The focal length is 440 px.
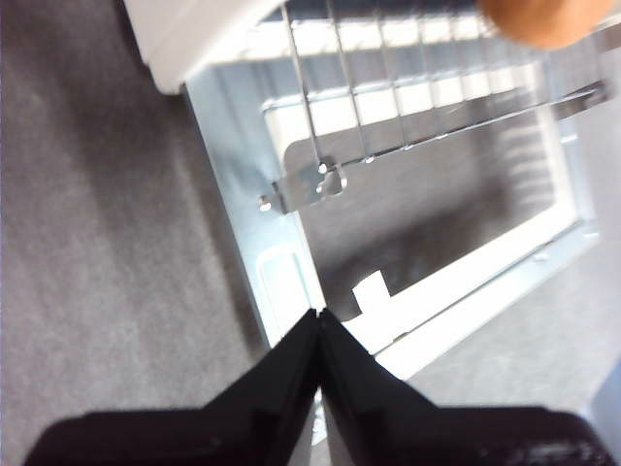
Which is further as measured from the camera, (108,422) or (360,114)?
(360,114)

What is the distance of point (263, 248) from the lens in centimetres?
18.0

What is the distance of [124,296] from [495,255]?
207mm

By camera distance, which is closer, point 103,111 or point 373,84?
point 103,111

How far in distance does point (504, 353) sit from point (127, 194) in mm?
299

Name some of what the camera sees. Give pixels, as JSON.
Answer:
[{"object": "potato", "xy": [543, 19]}]

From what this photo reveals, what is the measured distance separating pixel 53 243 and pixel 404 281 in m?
0.195

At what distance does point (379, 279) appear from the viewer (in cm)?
27.2

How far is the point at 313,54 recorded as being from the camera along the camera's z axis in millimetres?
200

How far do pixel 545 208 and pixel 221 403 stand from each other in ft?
0.968

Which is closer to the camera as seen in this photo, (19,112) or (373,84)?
(19,112)

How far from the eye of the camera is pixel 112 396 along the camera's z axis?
0.609ft

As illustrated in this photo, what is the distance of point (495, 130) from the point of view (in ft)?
1.134

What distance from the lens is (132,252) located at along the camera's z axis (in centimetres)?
19.1

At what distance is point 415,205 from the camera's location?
0.292 metres

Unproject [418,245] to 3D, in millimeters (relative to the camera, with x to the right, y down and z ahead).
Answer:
(67, 8, 292)

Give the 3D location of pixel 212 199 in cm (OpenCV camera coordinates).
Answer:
(-5.1, -1.6, 21.2)

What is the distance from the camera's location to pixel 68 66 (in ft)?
0.586
